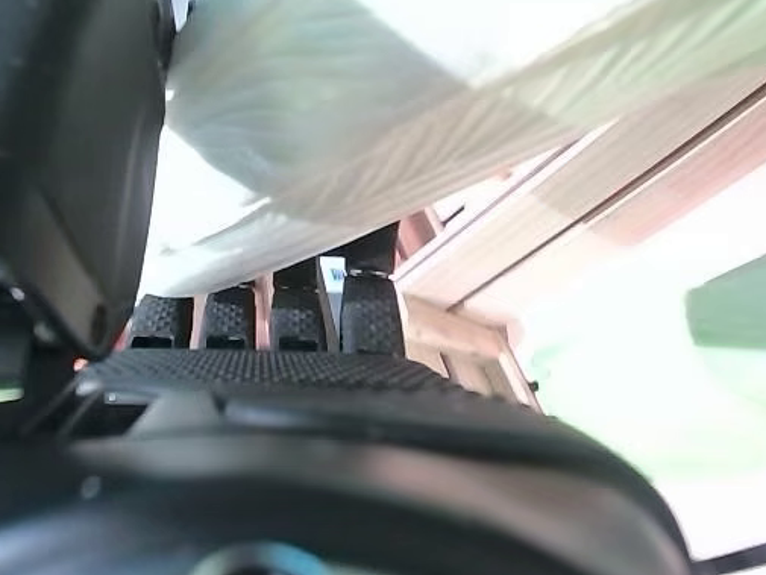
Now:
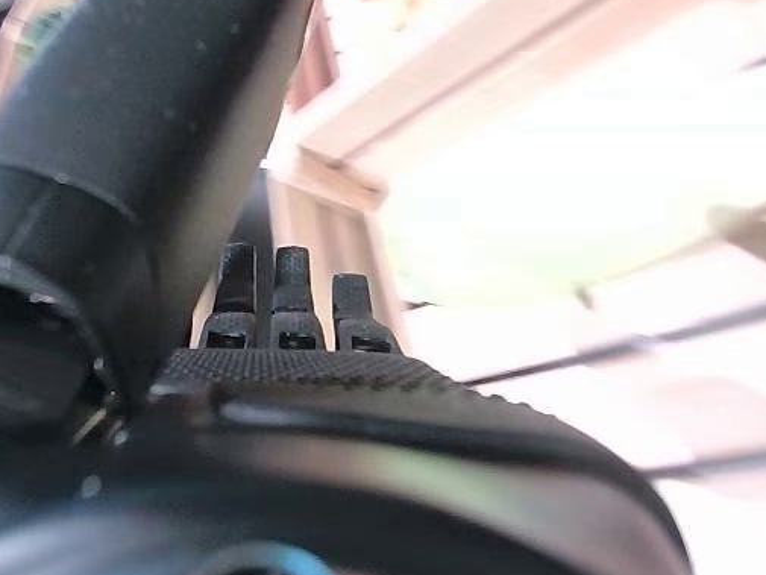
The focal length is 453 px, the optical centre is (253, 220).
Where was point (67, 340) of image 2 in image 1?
on the gripper
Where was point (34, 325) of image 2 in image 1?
on the gripper
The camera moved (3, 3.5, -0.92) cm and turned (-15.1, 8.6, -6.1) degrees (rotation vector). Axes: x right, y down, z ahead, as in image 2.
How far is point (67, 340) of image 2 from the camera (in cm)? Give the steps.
Match in image 1: it moves with the camera, so can't triangulate
Estimated depth ≈ 5.5 cm
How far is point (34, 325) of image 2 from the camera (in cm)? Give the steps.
Match in image 1: it moves with the camera, so can't triangulate
Estimated depth ≈ 5.5 cm
